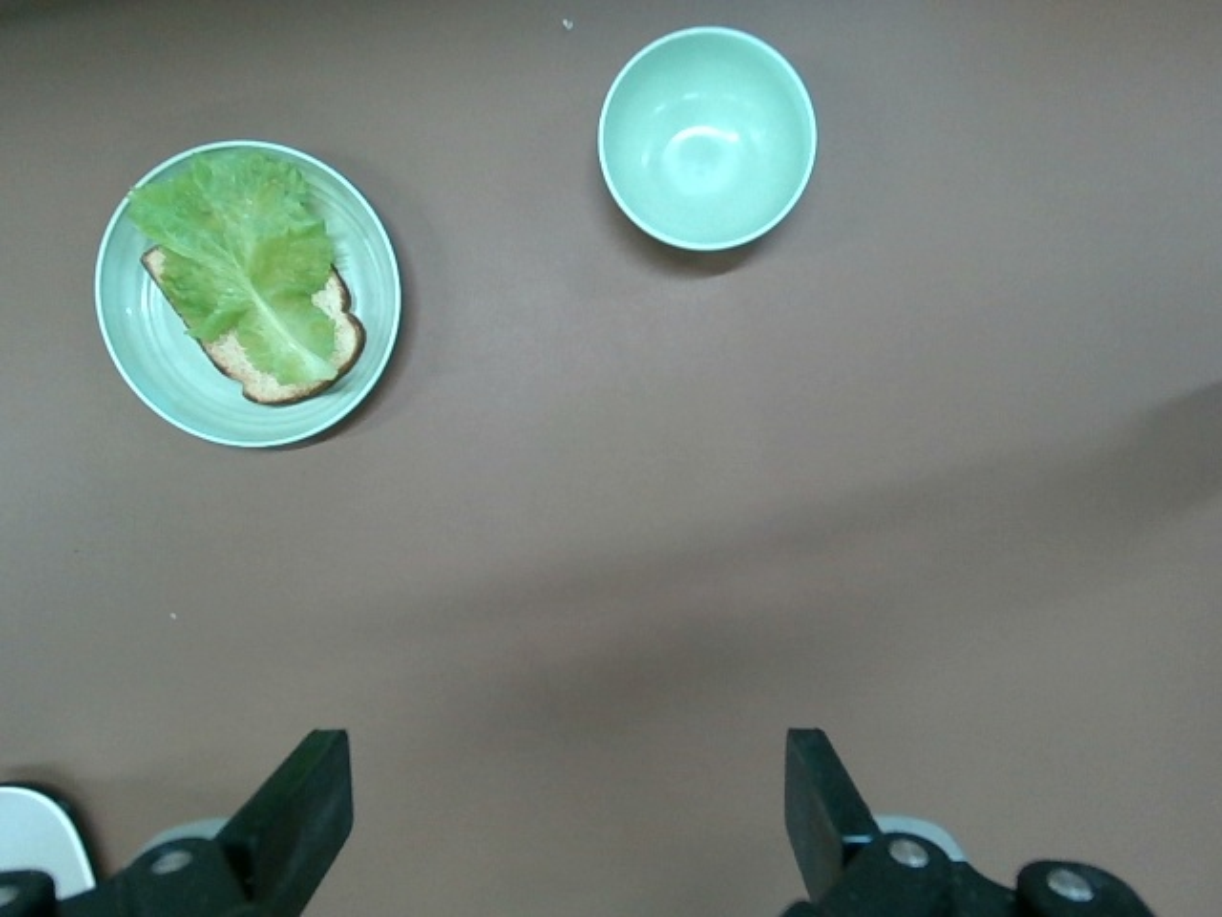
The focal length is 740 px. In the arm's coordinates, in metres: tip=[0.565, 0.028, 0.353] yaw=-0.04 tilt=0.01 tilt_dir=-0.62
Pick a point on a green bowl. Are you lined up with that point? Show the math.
Green bowl: at (707, 125)
Spot straight below the gripper: (597, 506)
Offset right in the picture ≈ 0.079 m
Offset up in the picture ≈ 0.255 m
Picture right, in the arm's axes = (cos(yaw), sin(yaw)) = (cos(-0.04), sin(-0.04)) = (0.999, -0.040)
Picture up, in the arm's axes = (-sin(yaw), cos(yaw)) = (0.040, 0.999)
Move = offset right × picture right + offset up × picture up = 0.079 × (0.999, -0.040) + 0.255 × (0.040, 0.999) = (0.089, 0.252) m
New position = tip + move = (0.565, 0.028) + (0.089, 0.252) = (0.654, 0.280) m
Distance to move = √(0.089² + 0.252²) = 0.267 m
Lined up (within 0.02 m)? 0.267 ≥ 0.02, so no
